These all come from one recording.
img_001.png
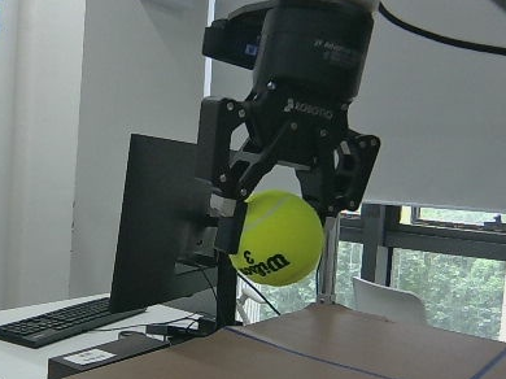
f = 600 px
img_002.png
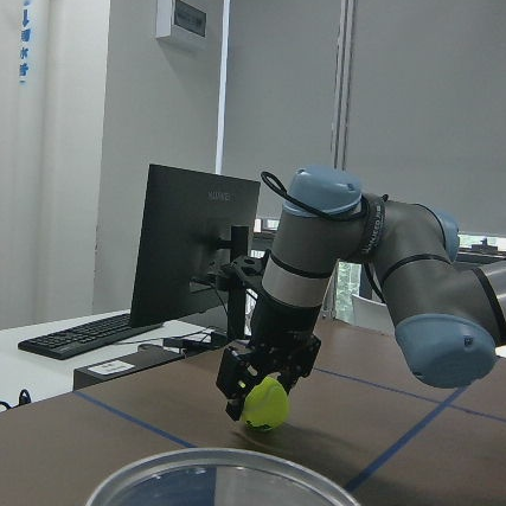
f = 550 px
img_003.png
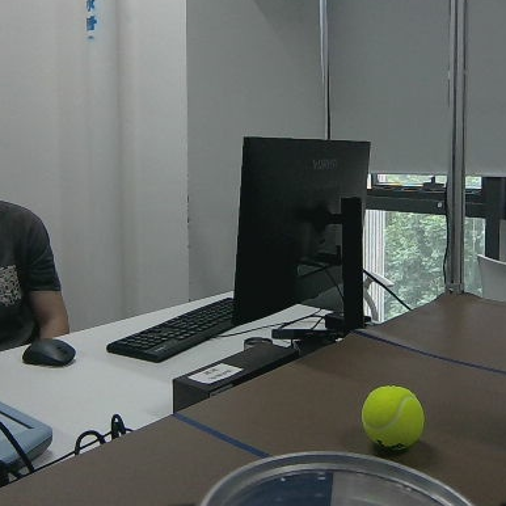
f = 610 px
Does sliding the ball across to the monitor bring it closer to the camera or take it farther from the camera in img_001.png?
farther

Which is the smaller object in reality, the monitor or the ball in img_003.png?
the ball

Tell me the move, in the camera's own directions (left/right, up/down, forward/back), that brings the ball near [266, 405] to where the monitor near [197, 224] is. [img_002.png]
left 3.0 inches, up 8.8 inches, forward 20.5 inches

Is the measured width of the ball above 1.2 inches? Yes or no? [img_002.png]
yes

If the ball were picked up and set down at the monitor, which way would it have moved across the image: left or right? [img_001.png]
left

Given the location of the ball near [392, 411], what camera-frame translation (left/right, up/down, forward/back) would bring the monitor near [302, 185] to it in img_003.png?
right 3.9 inches, down 9.7 inches, back 19.8 inches

